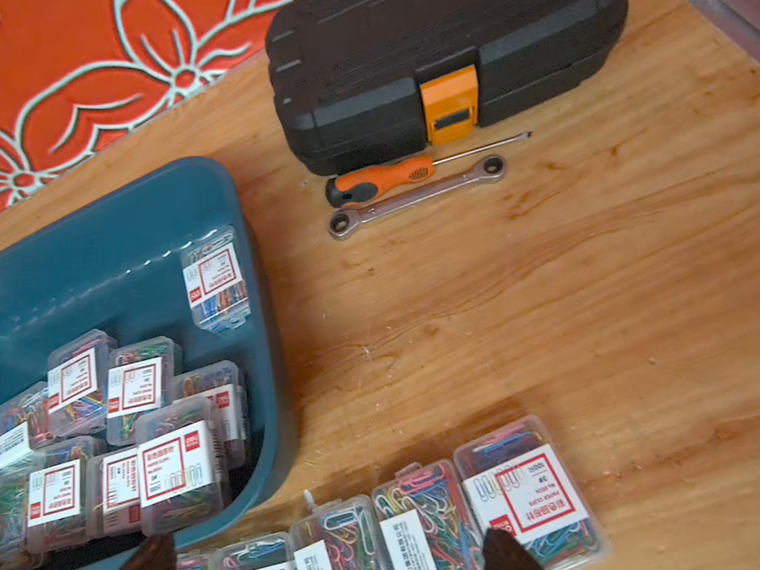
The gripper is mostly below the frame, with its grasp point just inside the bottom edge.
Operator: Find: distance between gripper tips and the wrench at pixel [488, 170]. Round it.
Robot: 11 in
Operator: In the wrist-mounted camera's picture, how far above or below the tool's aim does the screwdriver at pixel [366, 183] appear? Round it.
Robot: Up 1 in
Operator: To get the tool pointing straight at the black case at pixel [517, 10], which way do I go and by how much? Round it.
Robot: Right 5 in and up 5 in
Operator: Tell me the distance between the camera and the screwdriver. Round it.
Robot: 13 in
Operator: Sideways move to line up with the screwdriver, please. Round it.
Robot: Right 1 in
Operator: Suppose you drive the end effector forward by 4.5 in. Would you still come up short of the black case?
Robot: Yes
